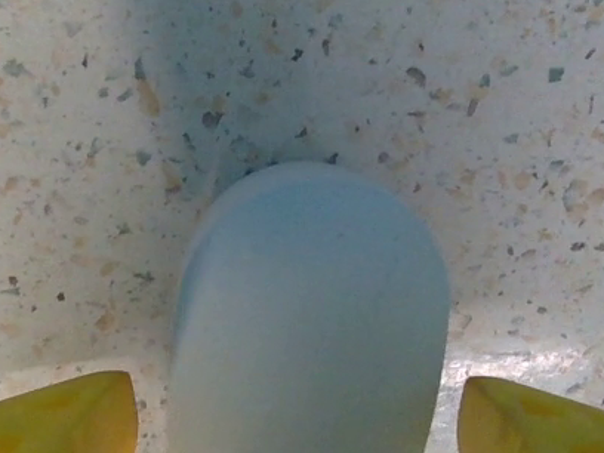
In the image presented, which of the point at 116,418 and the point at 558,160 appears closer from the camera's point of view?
the point at 116,418

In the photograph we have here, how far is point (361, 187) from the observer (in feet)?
0.266

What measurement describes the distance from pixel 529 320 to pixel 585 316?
12mm

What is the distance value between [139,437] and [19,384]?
2.4cm

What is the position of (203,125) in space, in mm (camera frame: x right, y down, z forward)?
(-17, -17, 96)

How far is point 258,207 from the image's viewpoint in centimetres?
7.7

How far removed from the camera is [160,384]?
10.8 cm

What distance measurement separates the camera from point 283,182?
0.260 feet

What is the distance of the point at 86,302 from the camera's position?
10.2 centimetres

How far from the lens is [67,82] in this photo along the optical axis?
9.1 cm

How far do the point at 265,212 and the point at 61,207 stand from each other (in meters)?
0.041

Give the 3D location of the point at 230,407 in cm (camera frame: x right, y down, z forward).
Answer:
(-0.9, 2.3, 7.6)

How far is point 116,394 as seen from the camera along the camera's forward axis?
8.5cm

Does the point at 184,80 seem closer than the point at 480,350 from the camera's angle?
Yes

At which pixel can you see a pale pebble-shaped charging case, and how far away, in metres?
(308, 351), 0.075 metres

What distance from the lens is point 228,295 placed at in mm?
76
